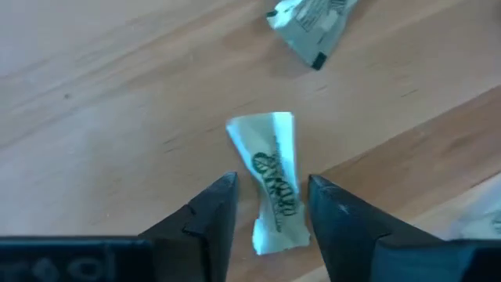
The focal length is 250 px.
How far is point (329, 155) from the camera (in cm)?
11.4
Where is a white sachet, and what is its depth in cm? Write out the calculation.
Pixel: (261, 132)
Endpoints: (258, 114), (278, 251)
Apparent size = sqrt((278 - 258)**2 + (251 - 114)**2) = 138 px
True size ~ 6.2 cm
Depth = focal length * true size / apparent size = 250 * 6.2 / 138 = 11.2 cm
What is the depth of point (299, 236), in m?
0.12
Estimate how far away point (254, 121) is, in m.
0.10
